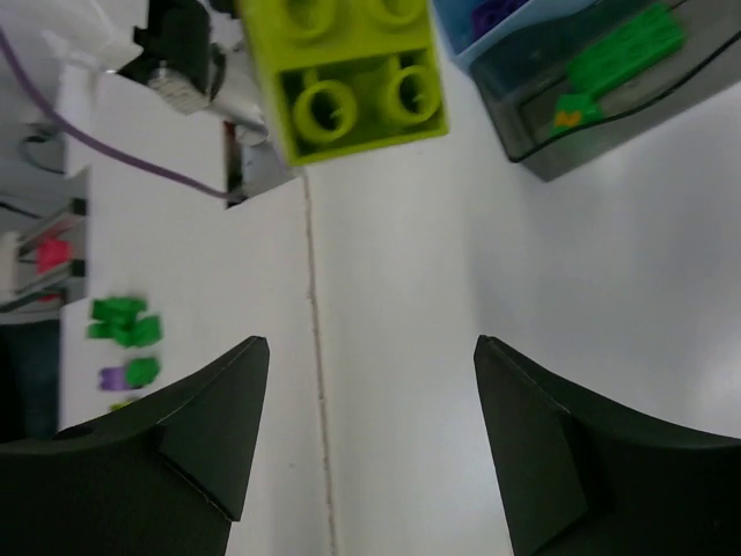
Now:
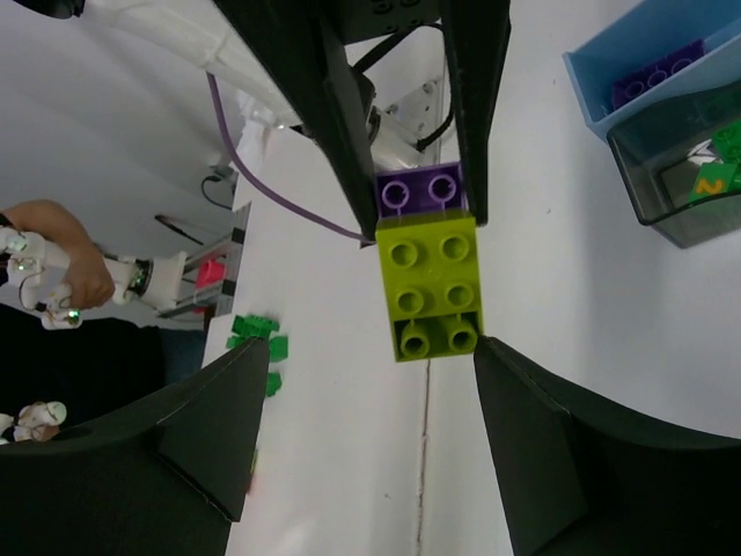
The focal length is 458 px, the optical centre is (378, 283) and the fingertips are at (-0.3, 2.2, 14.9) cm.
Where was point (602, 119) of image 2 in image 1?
[464, 51]
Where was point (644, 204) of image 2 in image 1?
[510, 140]
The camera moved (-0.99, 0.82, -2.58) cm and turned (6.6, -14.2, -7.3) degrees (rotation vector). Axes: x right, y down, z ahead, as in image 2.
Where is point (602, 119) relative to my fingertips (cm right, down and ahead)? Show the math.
Same point in image 1: (464, 51)
Lens distortion: small
With the camera's turn undone = (464, 51) rotated by (-6.6, 14.2, 7.3) degrees = (610, 117)
Shift in x = 610 - 602 = 8 px, too small to triangulate
Depth ≈ 31.0 cm
Right of the camera ≈ 15.3 cm
Down from the camera ≈ -11.2 cm
Offset = (right, down, depth) - fingertips = (15.3, -11.2, 31.0) - (-0.3, 2.2, 14.9) = (15.6, -13.4, 16.1) cm
If I closed now, would that point be between the fingertips? no
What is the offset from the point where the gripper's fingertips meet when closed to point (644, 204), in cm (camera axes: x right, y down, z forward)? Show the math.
Same point in image 1: (510, 140)
Lens distortion: small, but the point shifts too little to triangulate reliably
Depth ≈ 28.8 cm
Right of the camera ≈ 16.9 cm
Down from the camera ≈ -5.0 cm
Offset = (right, down, depth) - fingertips = (16.9, -5.0, 28.8) - (-0.3, 2.2, 14.9) = (17.2, -7.2, 13.9) cm
If I closed now, would that point be between the fingertips? no
